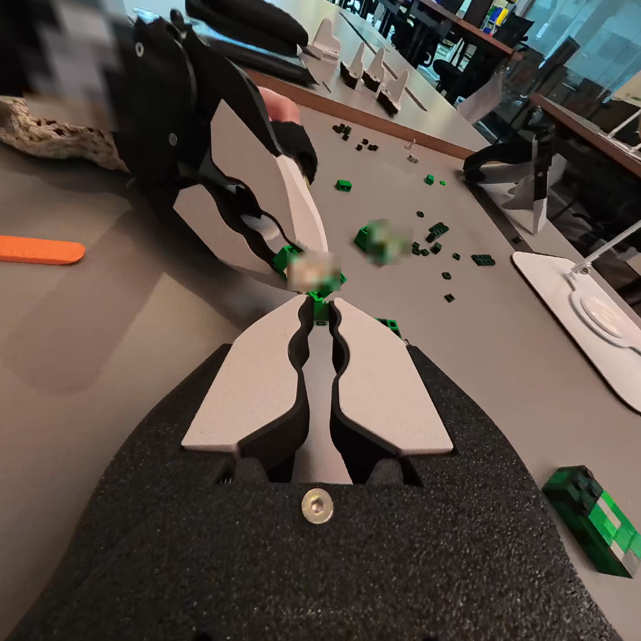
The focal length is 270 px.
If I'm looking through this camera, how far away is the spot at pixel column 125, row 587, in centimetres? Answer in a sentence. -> From where the picture was taken, the spot at pixel column 125, row 587 is about 4.0 centimeters away.
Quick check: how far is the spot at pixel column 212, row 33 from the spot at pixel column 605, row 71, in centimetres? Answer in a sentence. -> The distance from the spot at pixel column 212, row 33 to the spot at pixel column 605, row 71 is 501.5 centimeters.
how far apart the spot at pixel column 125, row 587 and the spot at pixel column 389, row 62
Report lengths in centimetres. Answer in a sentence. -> The real-world distance between the spot at pixel column 125, row 587 and the spot at pixel column 389, row 62 is approximately 114.6 centimeters.
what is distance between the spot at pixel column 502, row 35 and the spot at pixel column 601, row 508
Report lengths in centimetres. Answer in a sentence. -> A straight line from the spot at pixel column 502, row 35 to the spot at pixel column 601, row 508 would be 419.5 centimeters long.
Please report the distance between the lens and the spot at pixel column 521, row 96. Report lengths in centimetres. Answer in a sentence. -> The spot at pixel column 521, row 96 appears at a camera distance of 398.9 centimeters.
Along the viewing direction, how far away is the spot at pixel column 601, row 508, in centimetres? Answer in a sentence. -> The spot at pixel column 601, row 508 lies at roughly 17.0 centimeters from the camera.
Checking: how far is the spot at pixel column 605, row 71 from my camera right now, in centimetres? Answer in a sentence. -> Measured from the camera, the spot at pixel column 605, row 71 is 308.8 centimeters away.
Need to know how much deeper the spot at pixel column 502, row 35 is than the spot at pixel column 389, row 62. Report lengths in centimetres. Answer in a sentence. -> The spot at pixel column 502, row 35 is more remote from the camera than the spot at pixel column 389, row 62 by 186.1 centimeters.
